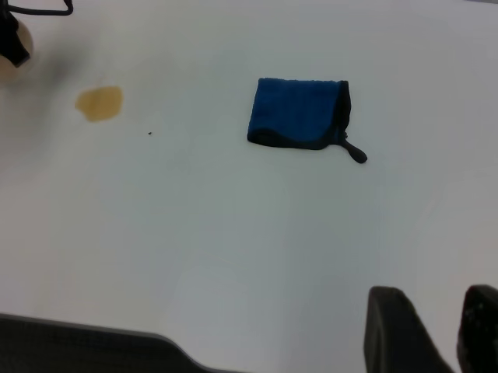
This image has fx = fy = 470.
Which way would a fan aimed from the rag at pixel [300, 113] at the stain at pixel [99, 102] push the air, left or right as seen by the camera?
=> Left.
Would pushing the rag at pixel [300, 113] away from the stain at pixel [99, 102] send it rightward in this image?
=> Yes.
